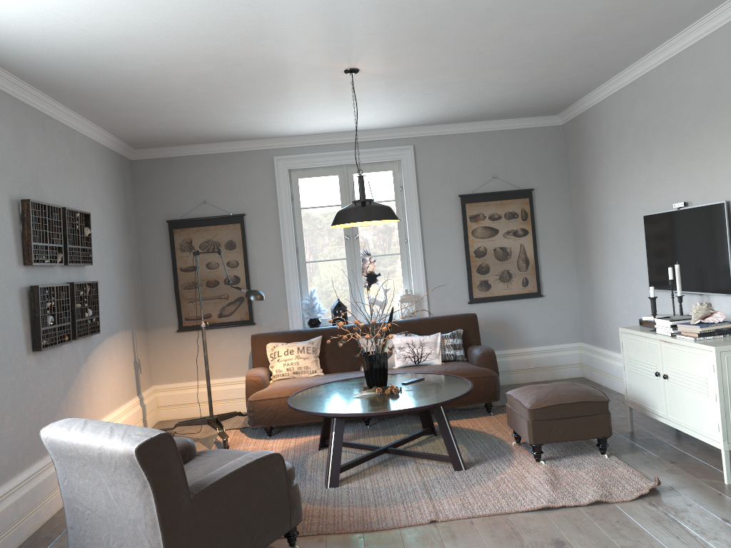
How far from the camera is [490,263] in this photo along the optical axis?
656 centimetres

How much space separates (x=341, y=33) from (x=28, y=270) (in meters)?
2.45

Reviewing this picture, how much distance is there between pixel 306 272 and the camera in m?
6.54

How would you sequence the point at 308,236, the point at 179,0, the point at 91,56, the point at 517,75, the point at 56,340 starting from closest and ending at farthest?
the point at 179,0 < the point at 91,56 < the point at 56,340 < the point at 517,75 < the point at 308,236

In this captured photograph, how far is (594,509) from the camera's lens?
329cm

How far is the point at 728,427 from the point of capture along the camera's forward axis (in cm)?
345

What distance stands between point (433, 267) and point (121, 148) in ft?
10.8

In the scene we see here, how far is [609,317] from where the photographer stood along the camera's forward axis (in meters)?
5.93

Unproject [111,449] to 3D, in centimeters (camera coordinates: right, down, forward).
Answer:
(-100, 71, 250)

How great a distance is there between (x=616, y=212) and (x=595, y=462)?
2.50 meters

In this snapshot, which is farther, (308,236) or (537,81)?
(308,236)

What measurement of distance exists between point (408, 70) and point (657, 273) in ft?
8.11

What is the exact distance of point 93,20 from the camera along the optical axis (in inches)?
126

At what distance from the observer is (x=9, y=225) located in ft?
12.6

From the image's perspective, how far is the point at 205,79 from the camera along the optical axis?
432 centimetres

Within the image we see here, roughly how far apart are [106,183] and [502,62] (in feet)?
11.6

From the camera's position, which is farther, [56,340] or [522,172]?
[522,172]

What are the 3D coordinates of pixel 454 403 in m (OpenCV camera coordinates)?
(0.73, 1.10, 5.23)

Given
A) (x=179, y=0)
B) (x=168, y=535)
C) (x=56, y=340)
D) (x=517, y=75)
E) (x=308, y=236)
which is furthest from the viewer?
(x=308, y=236)

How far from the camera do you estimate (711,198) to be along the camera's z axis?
4209 mm

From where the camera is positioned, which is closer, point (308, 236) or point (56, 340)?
point (56, 340)

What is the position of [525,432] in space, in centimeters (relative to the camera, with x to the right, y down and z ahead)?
(103, 104, 405)

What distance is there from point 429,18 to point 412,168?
296 cm
